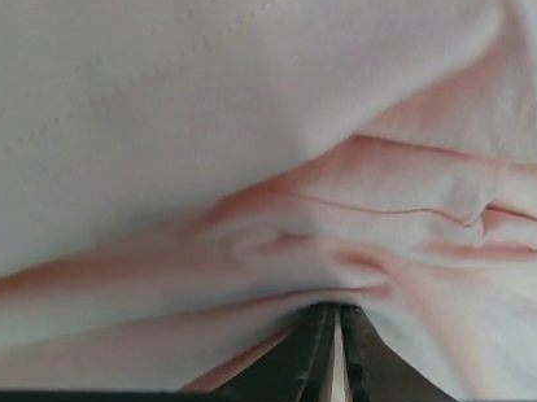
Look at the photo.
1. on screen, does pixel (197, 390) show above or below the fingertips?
Below
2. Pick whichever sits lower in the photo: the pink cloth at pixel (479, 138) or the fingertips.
The fingertips
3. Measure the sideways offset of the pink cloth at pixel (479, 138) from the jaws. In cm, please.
Right by 4.0 centimetres
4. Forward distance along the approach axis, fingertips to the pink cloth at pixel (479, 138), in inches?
1.3 inches
